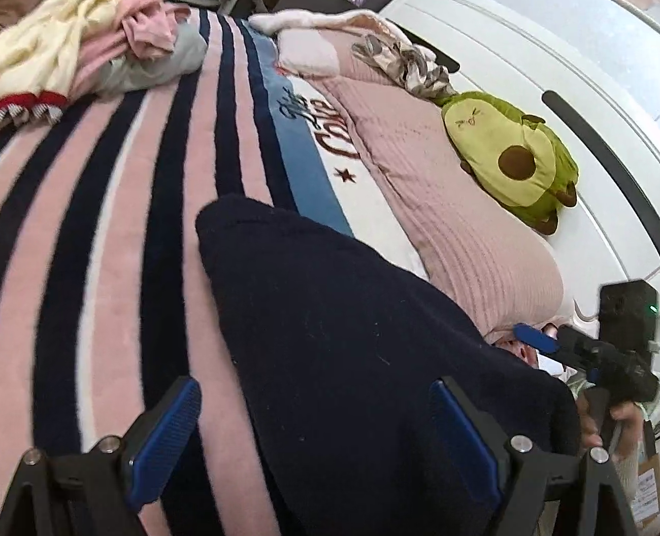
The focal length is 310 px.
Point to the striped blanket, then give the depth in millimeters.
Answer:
[63,264], 159 millimeters

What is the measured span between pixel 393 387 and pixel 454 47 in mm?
1129

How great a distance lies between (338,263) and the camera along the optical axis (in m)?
0.222

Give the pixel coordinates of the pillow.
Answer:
[460, 213]

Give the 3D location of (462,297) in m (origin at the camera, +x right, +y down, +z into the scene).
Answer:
(0.159, 0.033, 0.349)

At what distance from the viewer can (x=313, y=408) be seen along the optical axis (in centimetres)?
16.3

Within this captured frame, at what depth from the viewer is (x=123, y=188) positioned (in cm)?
22.8

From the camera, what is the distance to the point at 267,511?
143 mm

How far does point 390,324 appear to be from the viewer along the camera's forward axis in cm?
19.6

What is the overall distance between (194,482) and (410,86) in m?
0.826

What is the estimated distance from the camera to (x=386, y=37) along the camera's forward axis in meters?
0.684

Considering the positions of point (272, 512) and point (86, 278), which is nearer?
point (272, 512)

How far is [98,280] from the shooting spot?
0.171 meters

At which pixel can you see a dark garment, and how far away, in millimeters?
(343, 357), 181 millimeters

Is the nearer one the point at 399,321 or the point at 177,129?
the point at 399,321

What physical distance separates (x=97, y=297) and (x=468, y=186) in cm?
59.7

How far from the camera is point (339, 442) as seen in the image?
0.150 metres

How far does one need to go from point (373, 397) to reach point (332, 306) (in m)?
0.064

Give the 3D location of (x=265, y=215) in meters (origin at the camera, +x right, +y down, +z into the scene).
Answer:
(-0.050, -0.041, 0.236)

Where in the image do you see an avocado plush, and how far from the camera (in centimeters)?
(511,159), 55.6 centimeters

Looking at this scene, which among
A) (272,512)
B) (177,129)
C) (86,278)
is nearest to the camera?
(272,512)
